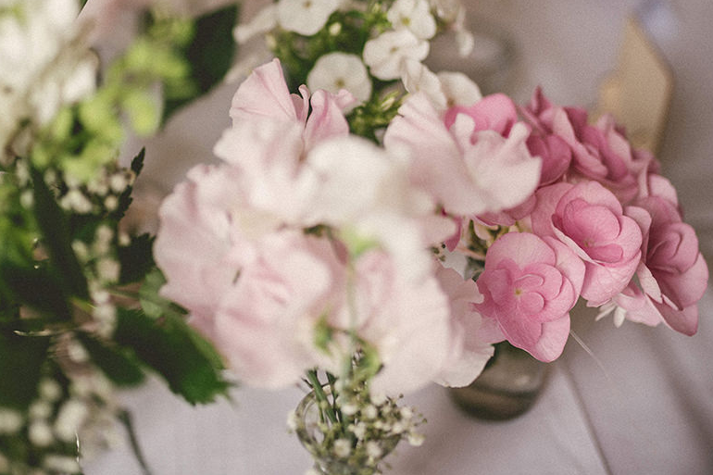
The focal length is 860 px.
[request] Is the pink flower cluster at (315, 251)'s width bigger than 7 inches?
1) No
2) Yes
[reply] 1
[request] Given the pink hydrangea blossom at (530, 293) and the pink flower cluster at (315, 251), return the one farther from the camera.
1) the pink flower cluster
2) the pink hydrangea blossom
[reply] 2
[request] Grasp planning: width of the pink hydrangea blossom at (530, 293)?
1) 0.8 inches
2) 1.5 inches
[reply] 2
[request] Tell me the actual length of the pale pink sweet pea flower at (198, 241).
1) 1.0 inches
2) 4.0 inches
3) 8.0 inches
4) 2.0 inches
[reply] 4
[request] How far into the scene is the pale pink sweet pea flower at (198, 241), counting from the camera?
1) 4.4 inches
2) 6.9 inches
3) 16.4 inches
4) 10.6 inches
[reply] 4
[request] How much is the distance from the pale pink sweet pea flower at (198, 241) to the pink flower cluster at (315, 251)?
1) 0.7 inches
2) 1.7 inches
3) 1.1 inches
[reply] 2
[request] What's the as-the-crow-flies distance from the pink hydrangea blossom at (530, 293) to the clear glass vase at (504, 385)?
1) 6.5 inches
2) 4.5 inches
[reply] 2
